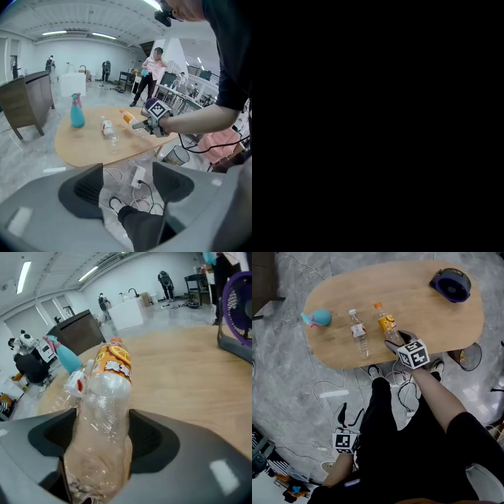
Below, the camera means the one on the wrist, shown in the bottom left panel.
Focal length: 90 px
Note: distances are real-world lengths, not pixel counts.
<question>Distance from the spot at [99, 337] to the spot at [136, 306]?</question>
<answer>Roughly 1.08 metres</answer>
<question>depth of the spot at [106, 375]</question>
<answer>Roughly 0.09 metres</answer>
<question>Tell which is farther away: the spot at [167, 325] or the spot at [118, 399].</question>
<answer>The spot at [167, 325]</answer>
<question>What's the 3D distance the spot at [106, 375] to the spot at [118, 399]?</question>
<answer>Roughly 0.03 metres</answer>
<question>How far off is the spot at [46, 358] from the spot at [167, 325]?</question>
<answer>Roughly 3.69 metres</answer>
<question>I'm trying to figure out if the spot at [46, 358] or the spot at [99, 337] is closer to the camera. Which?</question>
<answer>The spot at [99, 337]</answer>
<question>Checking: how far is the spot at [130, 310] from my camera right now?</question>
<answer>Roughly 1.60 metres</answer>
